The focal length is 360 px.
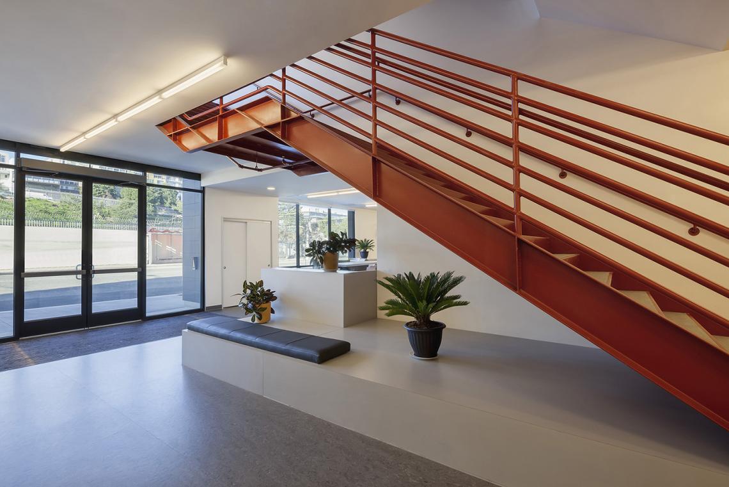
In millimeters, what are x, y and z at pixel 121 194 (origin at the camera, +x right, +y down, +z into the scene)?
(-4838, -969, 7160)

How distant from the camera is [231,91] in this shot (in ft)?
13.9

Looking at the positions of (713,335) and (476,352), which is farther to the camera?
(476,352)

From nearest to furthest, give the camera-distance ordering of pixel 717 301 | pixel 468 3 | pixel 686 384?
pixel 686 384 → pixel 717 301 → pixel 468 3

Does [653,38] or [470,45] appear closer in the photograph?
[653,38]

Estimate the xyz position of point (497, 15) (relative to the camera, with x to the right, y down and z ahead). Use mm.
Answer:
(1520, -2602, 4094)

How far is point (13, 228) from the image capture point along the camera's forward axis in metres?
5.89

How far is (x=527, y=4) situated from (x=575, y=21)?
1.75ft

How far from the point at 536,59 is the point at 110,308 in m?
8.18

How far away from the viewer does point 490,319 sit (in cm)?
455

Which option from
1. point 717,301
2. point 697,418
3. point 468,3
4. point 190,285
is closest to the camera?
point 697,418

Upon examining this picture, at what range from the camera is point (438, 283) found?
11.6ft

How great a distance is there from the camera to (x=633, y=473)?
1969 millimetres

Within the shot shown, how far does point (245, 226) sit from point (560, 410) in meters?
8.31

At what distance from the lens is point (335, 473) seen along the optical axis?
2502mm

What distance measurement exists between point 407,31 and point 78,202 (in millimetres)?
6456

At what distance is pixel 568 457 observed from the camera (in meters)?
2.14

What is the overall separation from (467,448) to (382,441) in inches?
28.2

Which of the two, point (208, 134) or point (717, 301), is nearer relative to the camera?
point (717, 301)

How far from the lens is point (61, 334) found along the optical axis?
6.28 metres

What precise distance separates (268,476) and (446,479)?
1.21 m

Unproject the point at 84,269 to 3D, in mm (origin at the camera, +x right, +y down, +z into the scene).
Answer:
(-5172, 473, 6641)

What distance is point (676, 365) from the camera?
6.36 ft
